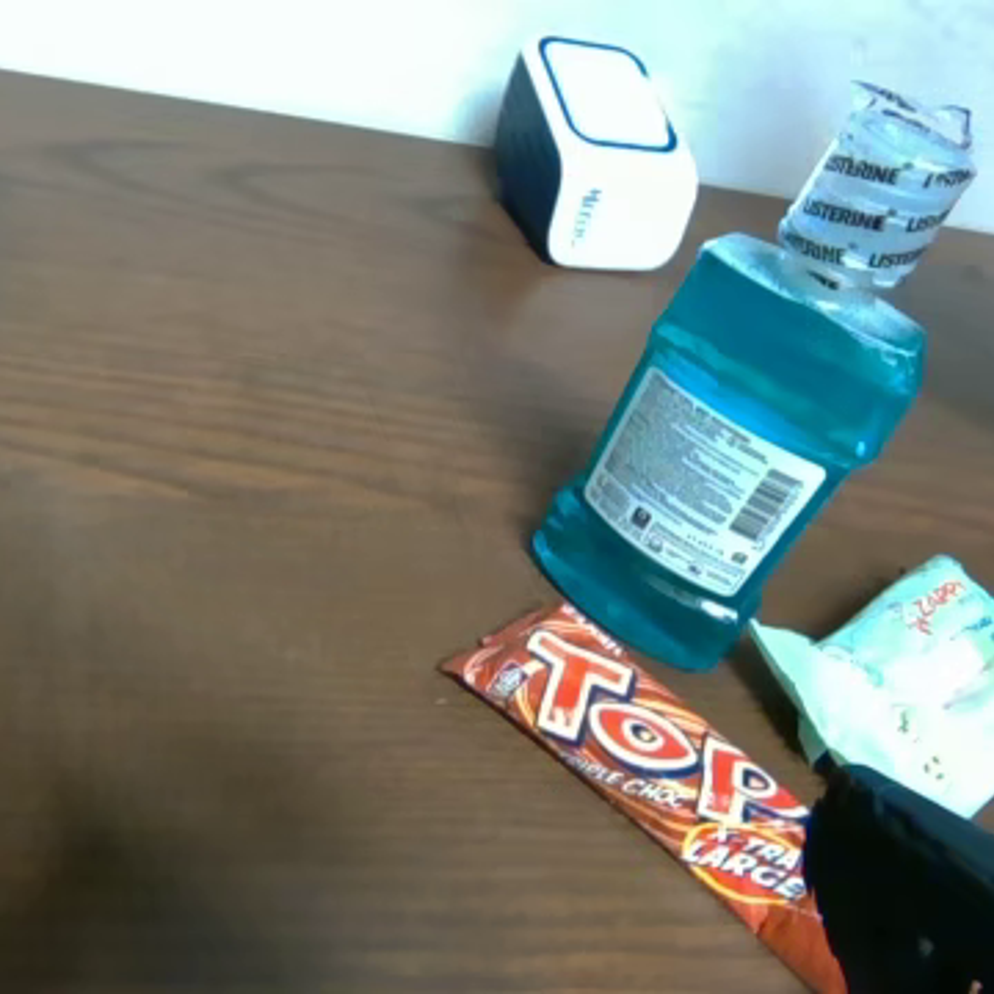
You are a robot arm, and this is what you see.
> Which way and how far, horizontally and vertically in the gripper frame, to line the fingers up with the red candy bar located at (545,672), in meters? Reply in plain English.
To center the red candy bar located at (545,672) on the tool axis, the gripper moves 0.053 meters right and 0.095 meters down.
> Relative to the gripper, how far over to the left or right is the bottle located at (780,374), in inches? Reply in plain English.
The lateral shift required before the jaws line up with the bottle located at (780,374) is 4.3 inches right.
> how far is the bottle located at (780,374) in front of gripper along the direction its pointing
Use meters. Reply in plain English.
Depth-wise, along the approach, the bottle located at (780,374) lies in front of the fingers by 0.158 meters.
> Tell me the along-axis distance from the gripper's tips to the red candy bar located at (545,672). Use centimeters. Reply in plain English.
The forward distance from the fingertips along the tool axis to the red candy bar located at (545,672) is 15.1 centimeters.
